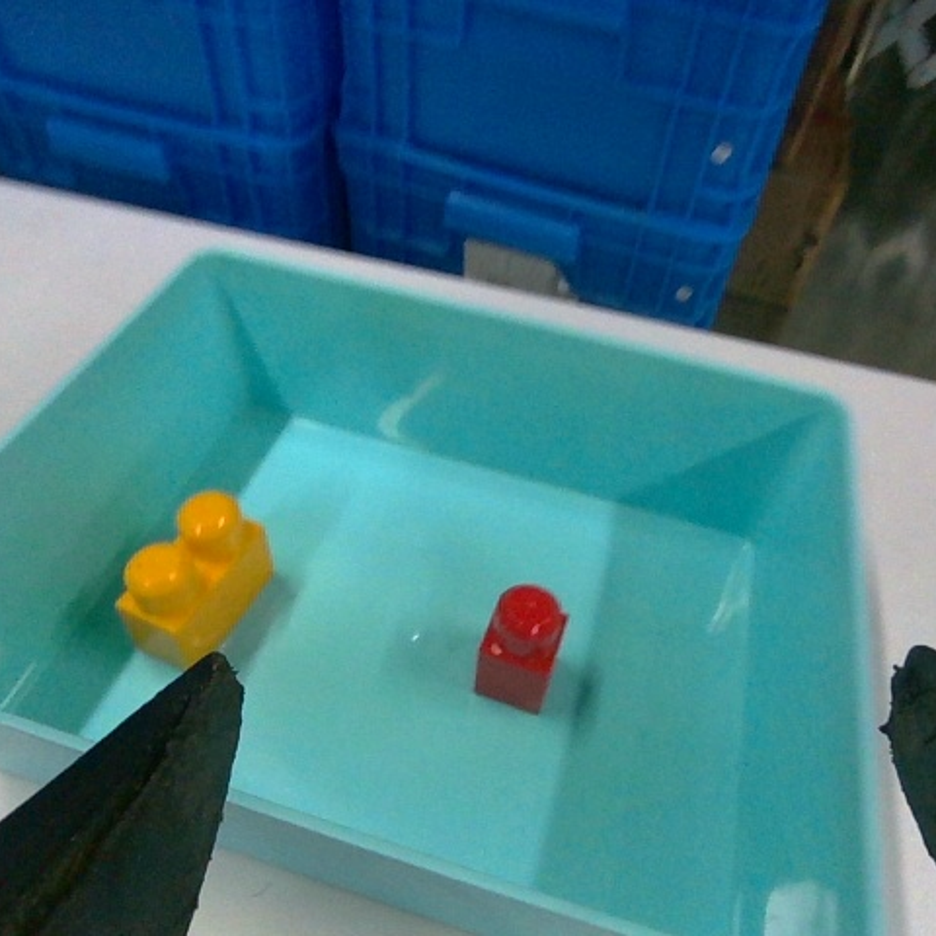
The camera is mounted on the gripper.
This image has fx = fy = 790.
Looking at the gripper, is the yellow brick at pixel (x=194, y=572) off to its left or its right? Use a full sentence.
The lateral correction needed for the yellow brick at pixel (x=194, y=572) is to the left.

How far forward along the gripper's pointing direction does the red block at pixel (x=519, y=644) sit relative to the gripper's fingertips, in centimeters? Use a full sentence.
Along the gripper's pointing direction, the red block at pixel (x=519, y=644) lies ahead of the fingertips by 15.8 centimeters.

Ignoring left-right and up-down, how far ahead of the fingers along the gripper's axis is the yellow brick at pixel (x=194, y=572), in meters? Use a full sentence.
The fingertips would draw level with the yellow brick at pixel (x=194, y=572) after a forward move of 0.172 meters.

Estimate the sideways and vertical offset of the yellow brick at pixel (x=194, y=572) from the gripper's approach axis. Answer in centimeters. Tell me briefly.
Move the gripper 12.6 centimeters left and 11.3 centimeters down.

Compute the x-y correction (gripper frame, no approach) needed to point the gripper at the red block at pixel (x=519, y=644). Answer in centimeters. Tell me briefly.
Move 0.2 centimeters right and 13.6 centimeters down.

